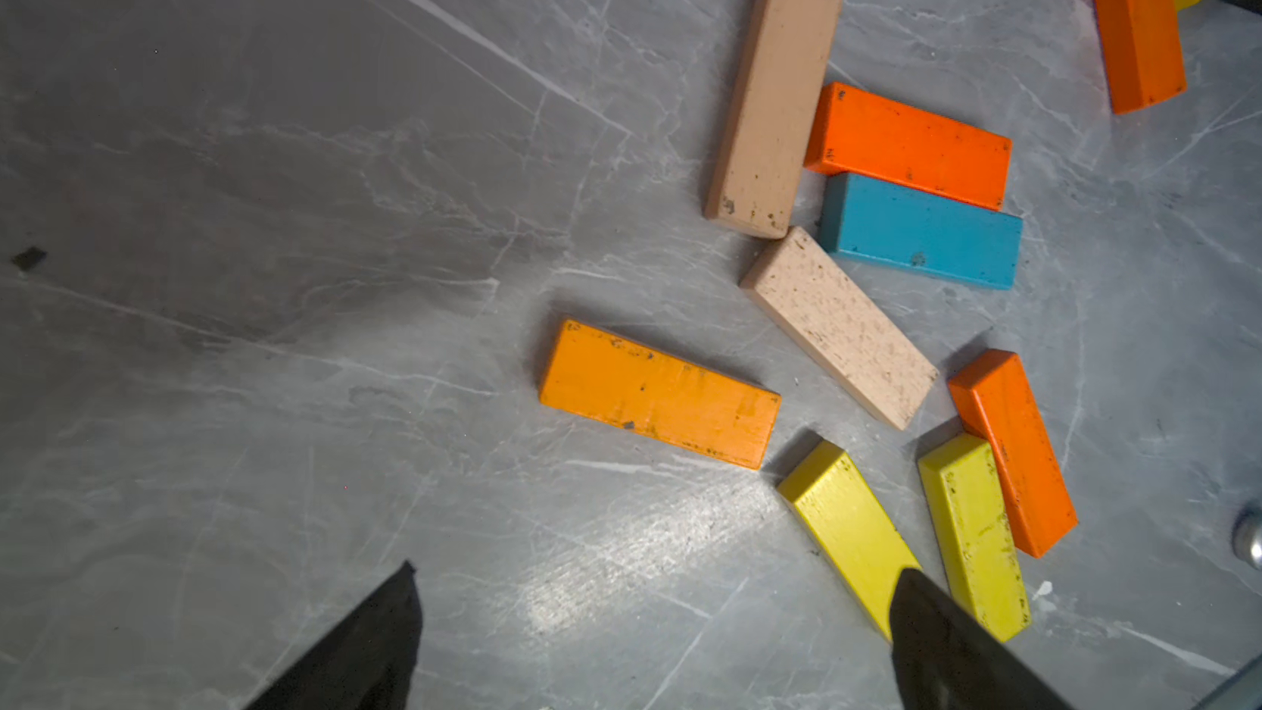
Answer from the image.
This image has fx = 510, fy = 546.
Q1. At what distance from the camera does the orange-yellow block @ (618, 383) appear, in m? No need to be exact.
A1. About 0.17m from the camera.

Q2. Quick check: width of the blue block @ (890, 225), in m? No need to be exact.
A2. I'd estimate 0.03m.

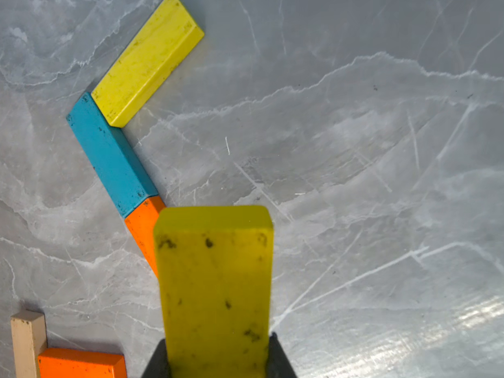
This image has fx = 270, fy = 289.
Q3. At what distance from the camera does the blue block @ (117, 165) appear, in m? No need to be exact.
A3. About 0.20m from the camera.

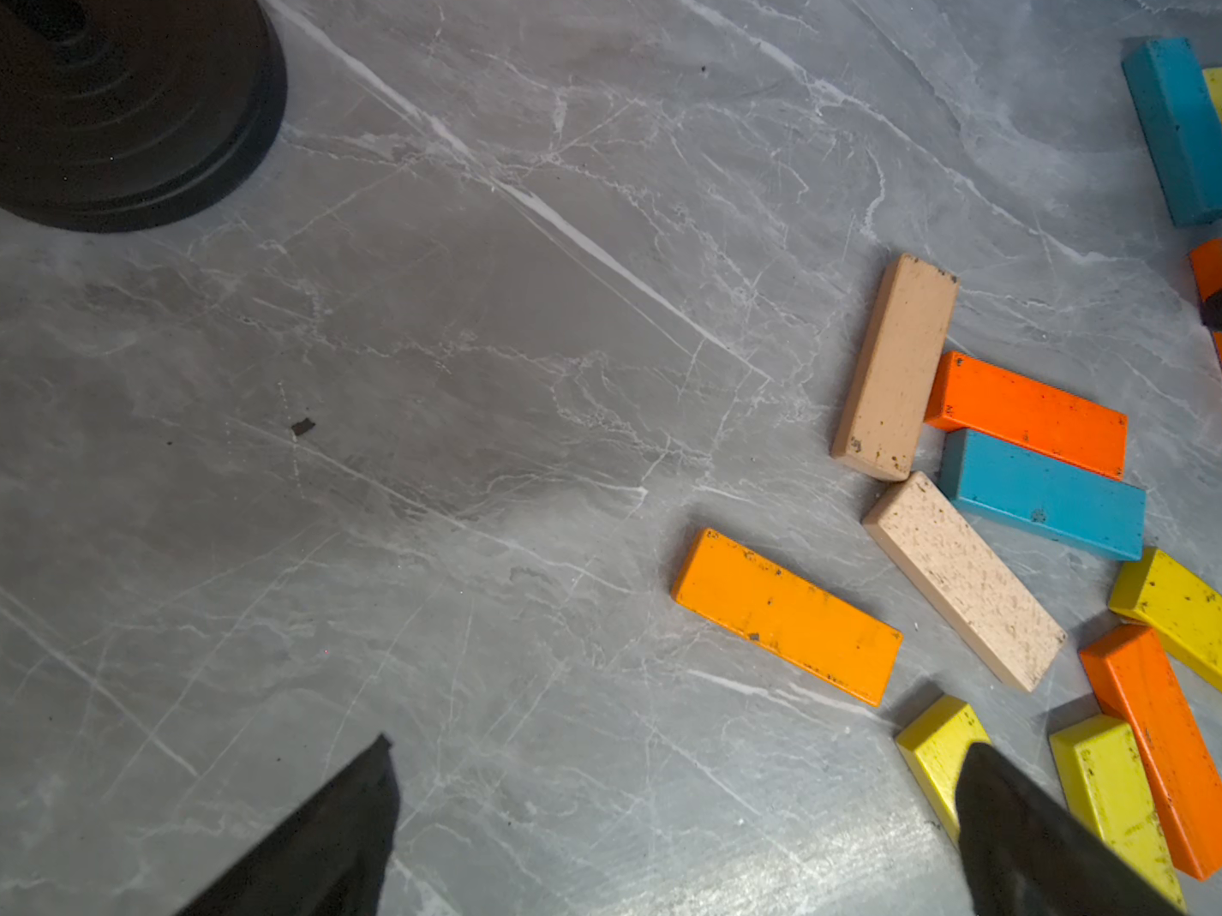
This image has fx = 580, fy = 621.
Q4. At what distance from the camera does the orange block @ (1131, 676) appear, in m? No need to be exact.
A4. About 0.24m from the camera.

